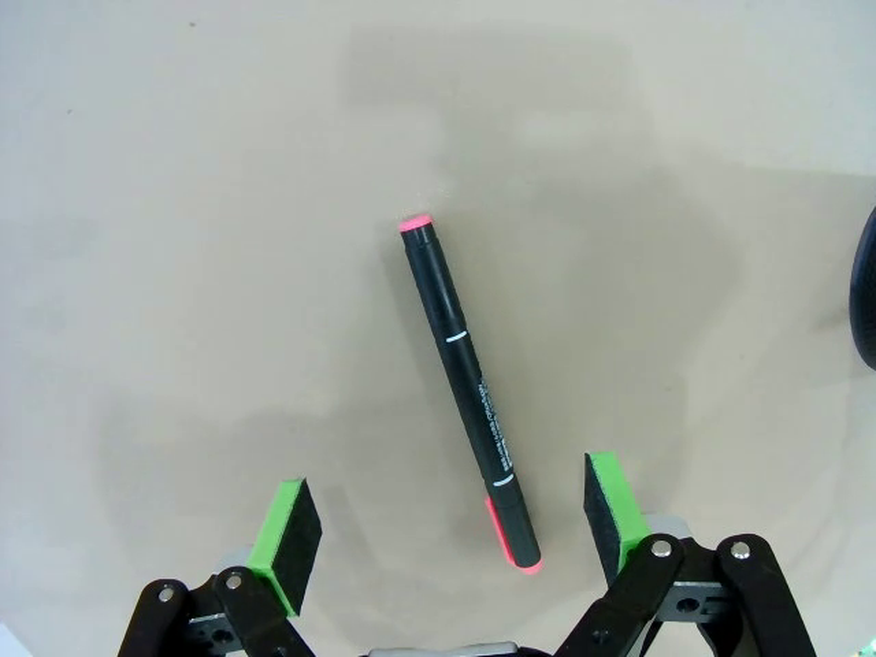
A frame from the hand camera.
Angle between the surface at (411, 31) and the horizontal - 0 degrees
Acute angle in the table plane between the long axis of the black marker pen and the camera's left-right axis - 72 degrees
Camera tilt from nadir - 20 degrees
